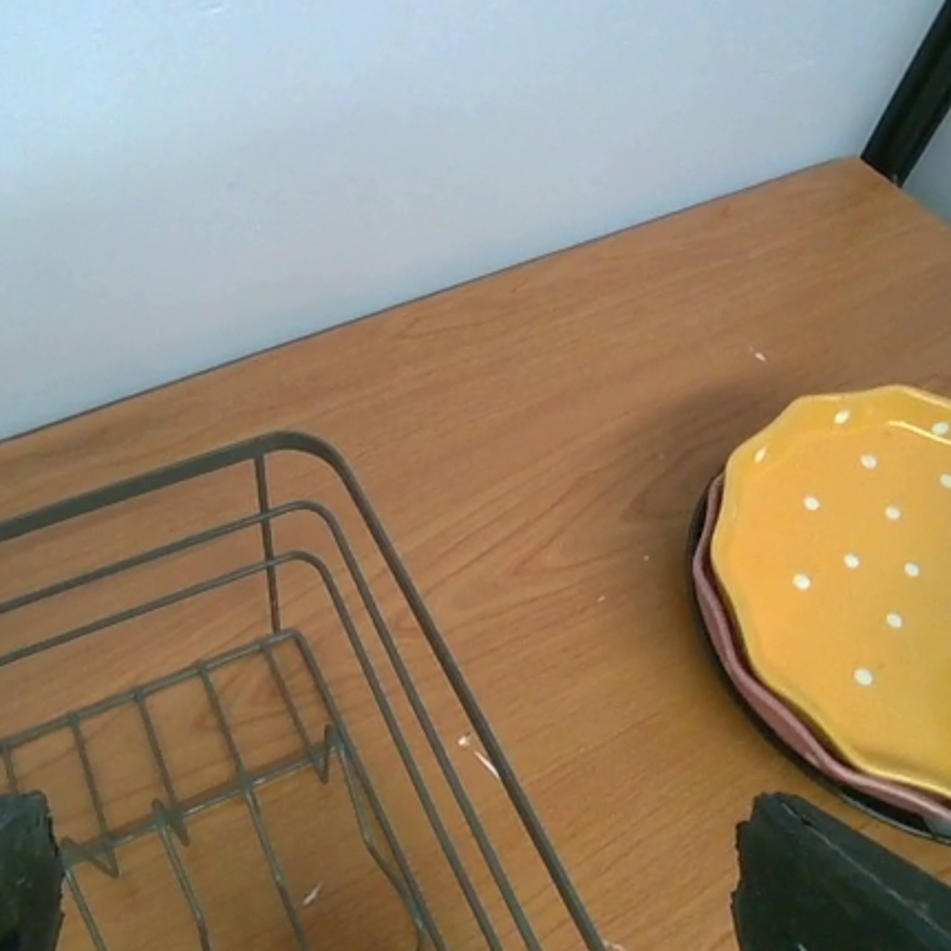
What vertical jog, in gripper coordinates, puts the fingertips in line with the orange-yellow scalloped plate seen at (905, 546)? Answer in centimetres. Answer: Down 9.5 centimetres
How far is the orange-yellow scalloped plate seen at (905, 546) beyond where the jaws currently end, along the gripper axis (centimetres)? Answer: 27.7 centimetres
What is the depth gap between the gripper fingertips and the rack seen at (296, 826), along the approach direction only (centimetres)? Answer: 20.4 centimetres
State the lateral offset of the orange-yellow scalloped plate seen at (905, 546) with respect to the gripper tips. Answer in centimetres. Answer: Right 22.9 centimetres
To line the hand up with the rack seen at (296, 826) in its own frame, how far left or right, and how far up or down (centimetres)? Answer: Left 4.1 centimetres, down 19.1 centimetres
